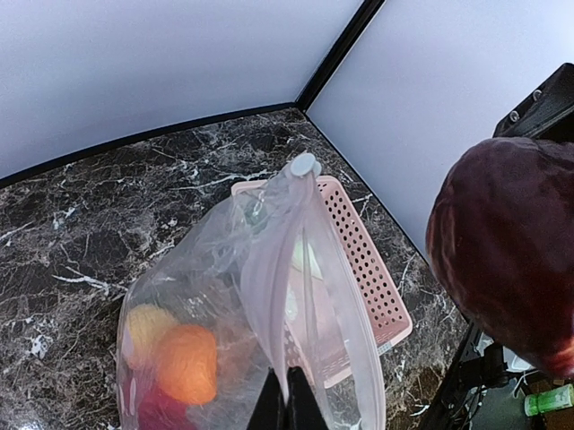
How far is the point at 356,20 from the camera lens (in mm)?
613

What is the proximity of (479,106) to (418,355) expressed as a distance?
0.521 meters

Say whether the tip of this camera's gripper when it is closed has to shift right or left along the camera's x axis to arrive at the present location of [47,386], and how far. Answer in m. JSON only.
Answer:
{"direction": "left", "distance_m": 0.272}

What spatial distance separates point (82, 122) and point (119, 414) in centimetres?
42.4

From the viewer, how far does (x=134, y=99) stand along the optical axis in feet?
1.479

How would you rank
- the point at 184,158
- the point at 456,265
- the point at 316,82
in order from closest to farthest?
1. the point at 456,265
2. the point at 184,158
3. the point at 316,82

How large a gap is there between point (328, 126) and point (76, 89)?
2.080 ft

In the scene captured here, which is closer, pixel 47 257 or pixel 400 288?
pixel 47 257

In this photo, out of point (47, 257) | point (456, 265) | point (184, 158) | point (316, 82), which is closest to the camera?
point (456, 265)

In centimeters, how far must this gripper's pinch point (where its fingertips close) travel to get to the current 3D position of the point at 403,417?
48.7

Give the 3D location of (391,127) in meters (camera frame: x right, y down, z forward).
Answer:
(0.271, -0.214, 0.690)

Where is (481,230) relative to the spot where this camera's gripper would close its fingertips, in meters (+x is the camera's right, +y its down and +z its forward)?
(0.052, -0.050, -0.022)

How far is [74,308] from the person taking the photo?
0.313 m

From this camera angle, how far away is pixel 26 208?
1.109 ft

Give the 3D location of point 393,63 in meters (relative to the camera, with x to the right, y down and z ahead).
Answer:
(0.265, -0.356, 0.622)

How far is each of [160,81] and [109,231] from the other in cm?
26.2

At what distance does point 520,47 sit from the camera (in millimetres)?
412

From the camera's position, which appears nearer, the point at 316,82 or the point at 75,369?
the point at 75,369

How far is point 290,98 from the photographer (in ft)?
2.556

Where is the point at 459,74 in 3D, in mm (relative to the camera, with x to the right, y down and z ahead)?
(382, -300, 528)

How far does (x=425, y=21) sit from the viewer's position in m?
0.529

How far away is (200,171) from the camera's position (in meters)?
0.517

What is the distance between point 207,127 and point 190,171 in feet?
0.406

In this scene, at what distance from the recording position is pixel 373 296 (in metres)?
0.485

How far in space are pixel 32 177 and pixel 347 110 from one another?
71.3 cm

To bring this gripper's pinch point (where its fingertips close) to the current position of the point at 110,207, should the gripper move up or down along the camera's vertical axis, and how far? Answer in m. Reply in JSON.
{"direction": "up", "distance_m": 0.067}

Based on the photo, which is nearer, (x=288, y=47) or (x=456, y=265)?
(x=456, y=265)
